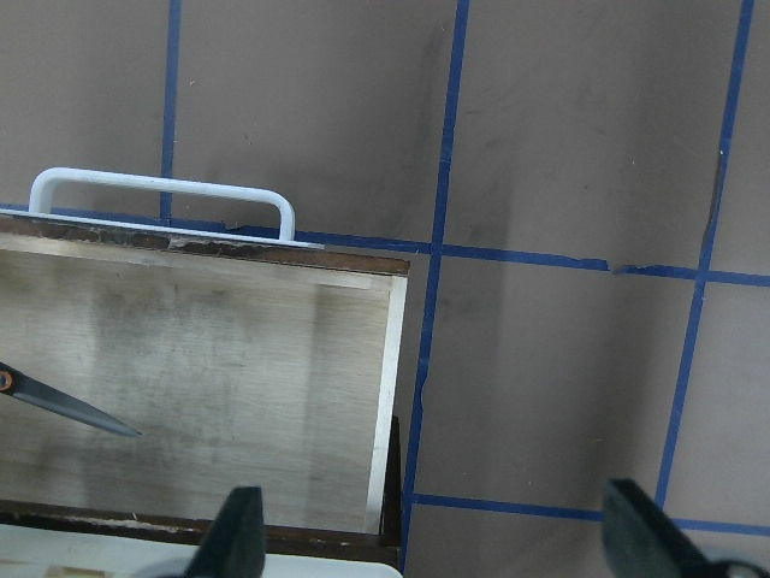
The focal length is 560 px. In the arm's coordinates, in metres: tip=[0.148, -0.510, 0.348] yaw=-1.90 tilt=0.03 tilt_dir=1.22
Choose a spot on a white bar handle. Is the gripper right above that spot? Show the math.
White bar handle: at (49, 180)
Going straight down, the gripper lands at: (412, 318)
Error right in the image ≈ -0.230 m
Error up in the image ≈ 0.113 m
Image right, in the arm's axes = (cos(yaw), sin(yaw)) = (cos(-1.90), sin(-1.90)) = (-0.323, -0.946)
Image up, in the arm's axes = (-sin(yaw), cos(yaw)) = (0.946, -0.323)
Move = error right * image right + error up * image up = -0.230 * (-0.323, -0.946) + 0.113 * (0.946, -0.323) = (0.181, 0.181) m
Target = tip + move = (0.148, -0.510) + (0.181, 0.181) = (0.329, -0.329) m
Length of the move = sqrt(0.181^2 + 0.181^2) = 0.256 m
Lined up (within 0.02 m)? 0.256 >= 0.02, so no
